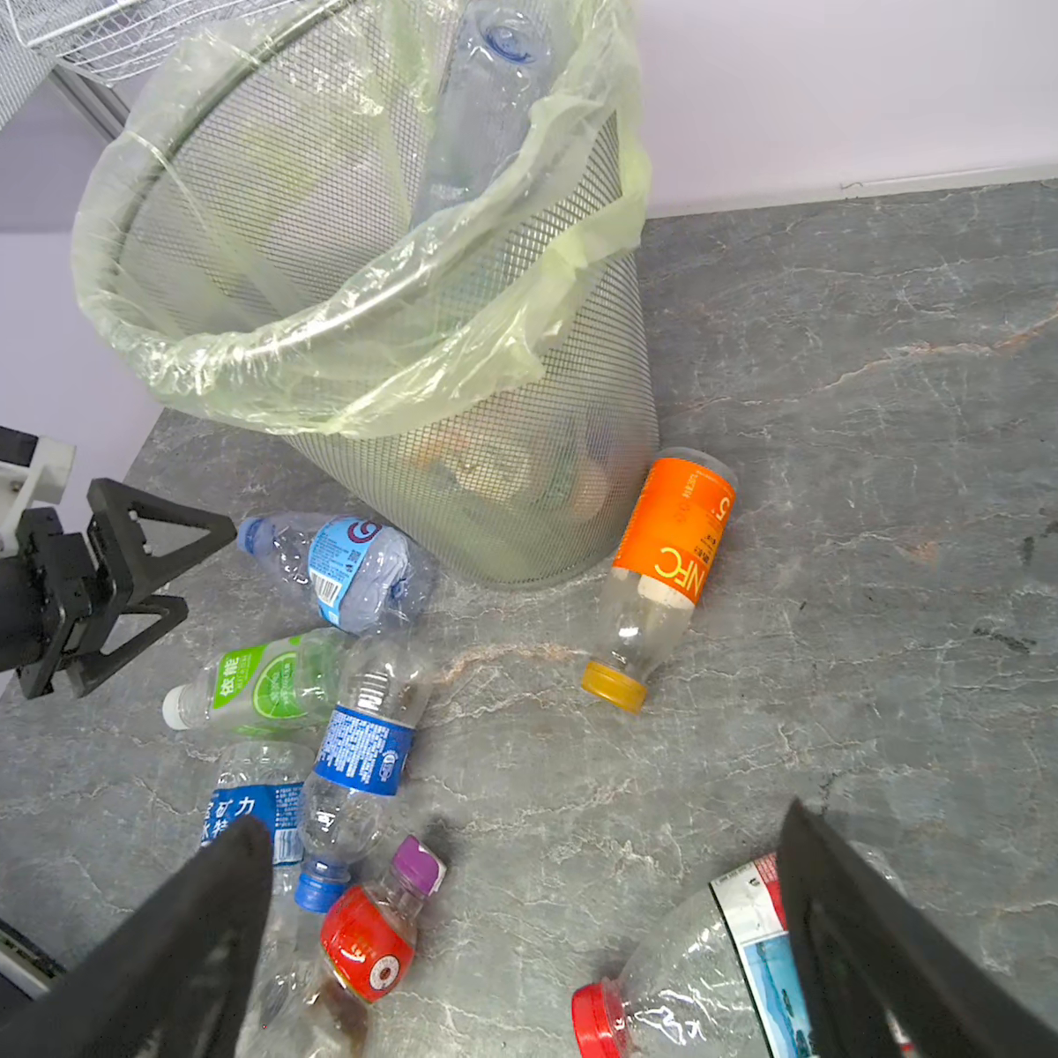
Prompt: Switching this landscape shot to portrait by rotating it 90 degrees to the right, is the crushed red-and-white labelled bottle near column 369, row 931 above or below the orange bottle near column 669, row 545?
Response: above

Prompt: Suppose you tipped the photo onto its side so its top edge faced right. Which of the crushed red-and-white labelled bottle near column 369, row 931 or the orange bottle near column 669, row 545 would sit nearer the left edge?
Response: the crushed red-and-white labelled bottle

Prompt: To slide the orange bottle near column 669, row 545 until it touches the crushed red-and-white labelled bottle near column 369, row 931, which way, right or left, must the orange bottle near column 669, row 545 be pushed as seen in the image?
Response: left

